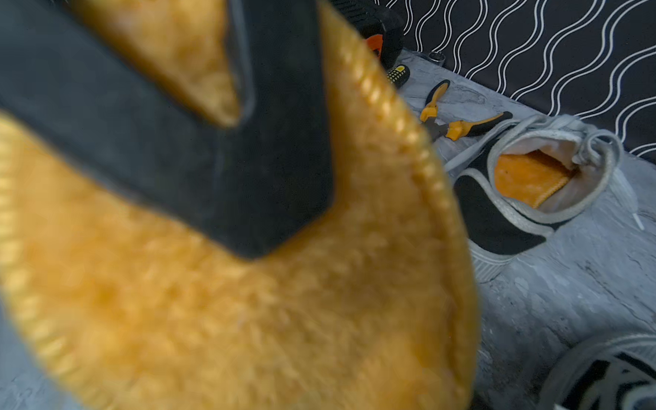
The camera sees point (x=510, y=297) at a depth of 24 centimetres.
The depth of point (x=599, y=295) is 25 centimetres.
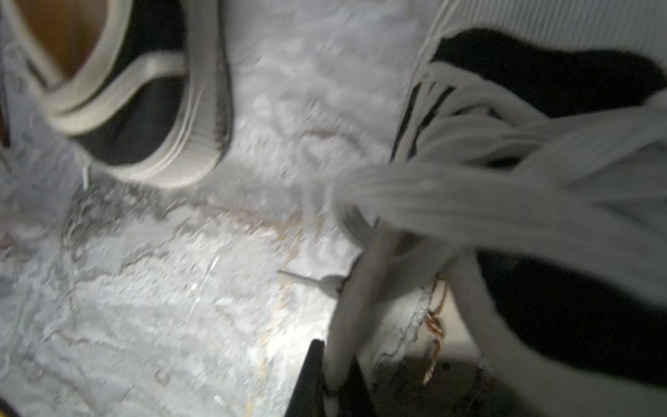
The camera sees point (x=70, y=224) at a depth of 21 centimetres.
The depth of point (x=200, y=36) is 14 centimetres.
